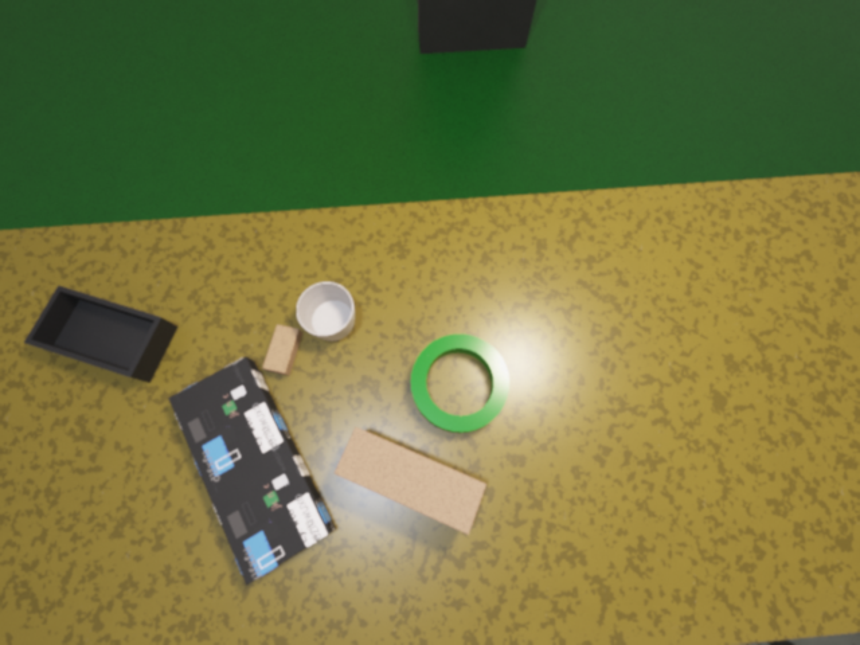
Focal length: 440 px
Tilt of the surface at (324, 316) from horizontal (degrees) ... 0
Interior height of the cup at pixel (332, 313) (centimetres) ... 4.3
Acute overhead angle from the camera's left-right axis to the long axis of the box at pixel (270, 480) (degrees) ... 59
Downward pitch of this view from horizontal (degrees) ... 72
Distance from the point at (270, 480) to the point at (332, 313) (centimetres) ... 19.8
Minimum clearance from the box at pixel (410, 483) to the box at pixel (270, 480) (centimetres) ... 3.4
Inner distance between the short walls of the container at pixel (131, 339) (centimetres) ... 12.1
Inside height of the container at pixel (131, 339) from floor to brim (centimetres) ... 3.0
